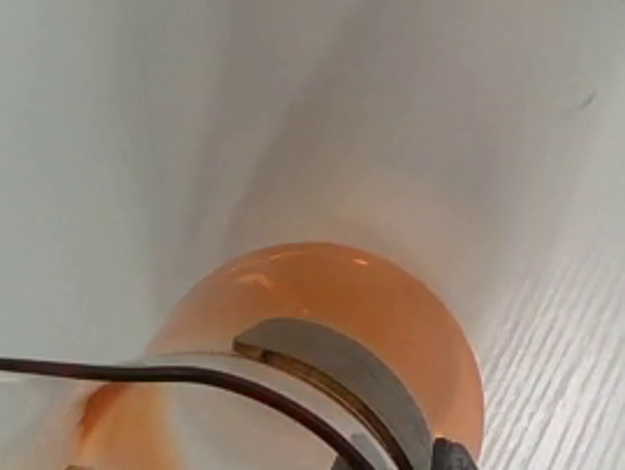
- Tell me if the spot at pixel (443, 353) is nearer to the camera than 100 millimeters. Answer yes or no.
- no
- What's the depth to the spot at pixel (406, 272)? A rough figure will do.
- 260 millimeters
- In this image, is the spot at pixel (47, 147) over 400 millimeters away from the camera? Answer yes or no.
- no
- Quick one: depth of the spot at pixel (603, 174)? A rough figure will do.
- 254 millimeters
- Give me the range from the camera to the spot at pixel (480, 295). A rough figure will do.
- 259 millimeters
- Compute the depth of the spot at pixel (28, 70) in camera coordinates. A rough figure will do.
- 267 millimeters
